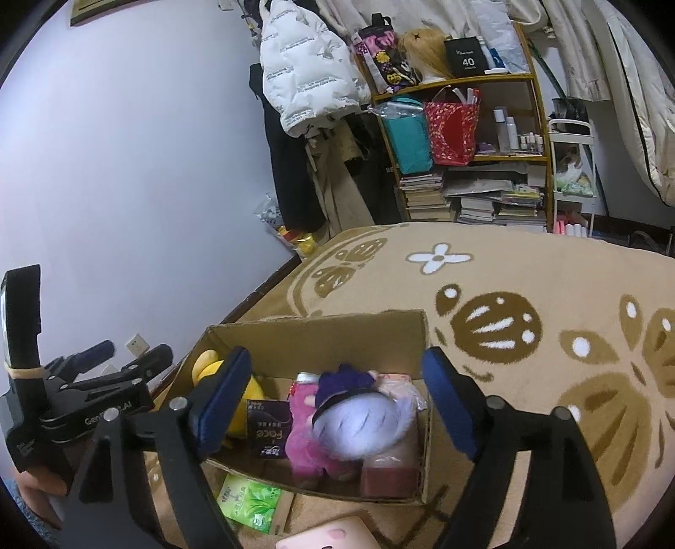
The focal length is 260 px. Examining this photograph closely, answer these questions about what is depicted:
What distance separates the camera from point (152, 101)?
28.34 inches

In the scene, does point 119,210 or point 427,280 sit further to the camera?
point 119,210

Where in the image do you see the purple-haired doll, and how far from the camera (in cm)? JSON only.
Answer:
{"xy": [359, 427], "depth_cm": 16.1}

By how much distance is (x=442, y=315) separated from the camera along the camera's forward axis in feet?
1.029

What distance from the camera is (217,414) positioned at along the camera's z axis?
0.072m

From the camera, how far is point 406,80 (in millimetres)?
796

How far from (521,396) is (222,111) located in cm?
142.7

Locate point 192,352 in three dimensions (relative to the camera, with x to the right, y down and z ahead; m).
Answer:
(-0.160, 0.080, 0.248)

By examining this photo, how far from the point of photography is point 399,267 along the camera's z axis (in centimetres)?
43.5

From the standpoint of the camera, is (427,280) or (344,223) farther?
(344,223)

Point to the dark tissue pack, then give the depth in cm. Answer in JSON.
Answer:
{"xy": [268, 429], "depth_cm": 22.3}

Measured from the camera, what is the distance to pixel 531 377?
0.201 metres

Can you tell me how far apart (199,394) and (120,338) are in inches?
46.22

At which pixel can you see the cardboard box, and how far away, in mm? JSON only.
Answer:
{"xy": [321, 334], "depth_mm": 239}

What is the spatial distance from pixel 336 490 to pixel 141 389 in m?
0.187

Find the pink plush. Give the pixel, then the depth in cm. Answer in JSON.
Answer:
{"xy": [304, 448], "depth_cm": 19.7}

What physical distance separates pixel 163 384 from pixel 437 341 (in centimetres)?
122.5

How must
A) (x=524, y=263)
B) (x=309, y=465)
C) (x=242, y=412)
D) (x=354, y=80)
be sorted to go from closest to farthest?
(x=309, y=465), (x=242, y=412), (x=524, y=263), (x=354, y=80)

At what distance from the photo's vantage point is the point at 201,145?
37.73 inches

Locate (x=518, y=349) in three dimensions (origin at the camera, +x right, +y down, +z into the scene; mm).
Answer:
(203, 77, 233)

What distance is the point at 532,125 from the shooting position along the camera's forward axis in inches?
28.97
